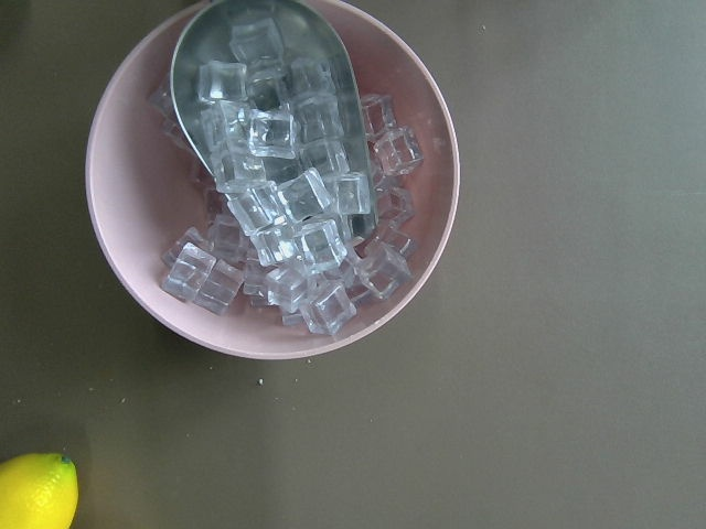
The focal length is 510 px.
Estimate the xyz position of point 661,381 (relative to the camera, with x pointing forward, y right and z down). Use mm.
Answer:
(378, 228, 89)

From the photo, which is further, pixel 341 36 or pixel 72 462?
pixel 72 462

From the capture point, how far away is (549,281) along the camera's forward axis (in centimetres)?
37.6

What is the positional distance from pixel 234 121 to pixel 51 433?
263 millimetres

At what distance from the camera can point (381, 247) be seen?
296 mm

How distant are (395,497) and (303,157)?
0.829ft

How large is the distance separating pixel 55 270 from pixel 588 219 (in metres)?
0.390

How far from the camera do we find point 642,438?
1.237 feet

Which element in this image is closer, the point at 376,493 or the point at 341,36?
the point at 341,36

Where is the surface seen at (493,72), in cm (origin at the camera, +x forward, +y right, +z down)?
(37.7, 10.3, -14.1)

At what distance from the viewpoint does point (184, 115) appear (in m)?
0.283

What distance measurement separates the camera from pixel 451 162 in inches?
11.04

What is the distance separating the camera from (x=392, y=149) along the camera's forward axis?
0.321 meters

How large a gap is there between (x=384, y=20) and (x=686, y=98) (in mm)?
234

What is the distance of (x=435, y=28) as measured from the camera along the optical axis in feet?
1.236

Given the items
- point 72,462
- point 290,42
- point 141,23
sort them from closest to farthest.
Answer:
point 290,42 < point 72,462 < point 141,23

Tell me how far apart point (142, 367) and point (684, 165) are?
0.426 meters

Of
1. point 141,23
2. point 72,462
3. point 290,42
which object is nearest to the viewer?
point 290,42

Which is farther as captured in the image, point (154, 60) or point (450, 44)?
point (450, 44)

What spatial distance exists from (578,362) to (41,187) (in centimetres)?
41.1

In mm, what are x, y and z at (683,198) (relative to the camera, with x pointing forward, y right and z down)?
(380, 246, -48)

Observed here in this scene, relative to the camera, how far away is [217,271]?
310 mm

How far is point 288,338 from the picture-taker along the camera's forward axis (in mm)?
297
